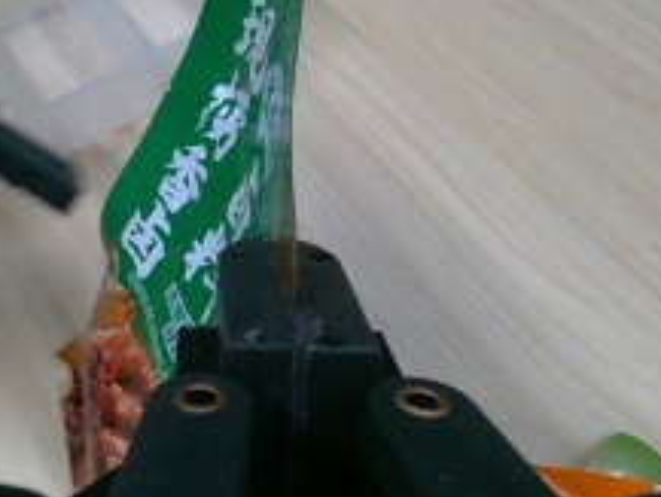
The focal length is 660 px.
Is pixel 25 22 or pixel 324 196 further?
pixel 25 22

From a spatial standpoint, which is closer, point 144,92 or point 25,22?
point 144,92

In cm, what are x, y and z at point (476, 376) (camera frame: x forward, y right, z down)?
(31.6, 6.4, 5.8)

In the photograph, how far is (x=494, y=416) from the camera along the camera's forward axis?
1.008 feet

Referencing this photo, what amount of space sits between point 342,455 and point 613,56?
407 mm

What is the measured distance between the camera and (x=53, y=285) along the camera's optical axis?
12.51 inches

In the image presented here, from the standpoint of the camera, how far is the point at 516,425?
306 millimetres

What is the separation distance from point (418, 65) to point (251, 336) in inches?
14.16

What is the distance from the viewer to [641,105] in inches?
16.01

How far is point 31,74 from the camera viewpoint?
1.268 ft

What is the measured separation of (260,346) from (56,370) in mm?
254

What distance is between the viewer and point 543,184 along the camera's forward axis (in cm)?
37.4

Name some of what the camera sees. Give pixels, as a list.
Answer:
- green bag (211, 181)

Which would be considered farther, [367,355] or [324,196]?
[324,196]

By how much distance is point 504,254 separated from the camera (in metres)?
0.35

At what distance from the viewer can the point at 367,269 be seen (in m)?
0.34

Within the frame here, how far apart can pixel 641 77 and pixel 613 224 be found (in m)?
0.11

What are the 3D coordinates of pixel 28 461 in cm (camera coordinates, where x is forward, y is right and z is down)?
(27.4, -13.2, 9.5)
